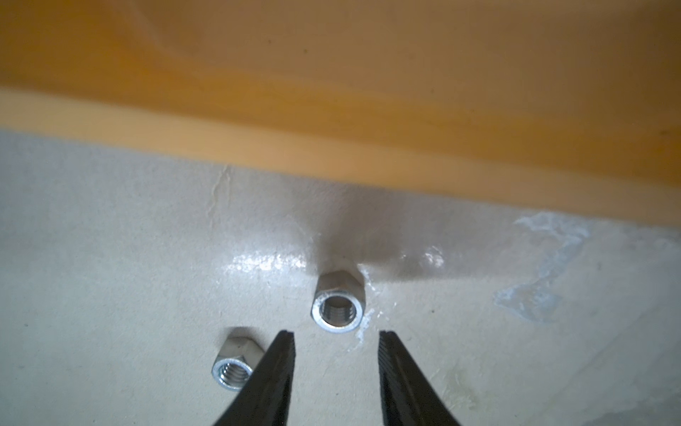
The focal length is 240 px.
Q1. Estimate the distance between the camera and the nut @ (x=337, y=307).
(A) 12 cm
(B) 6 cm
A1. (A) 12 cm

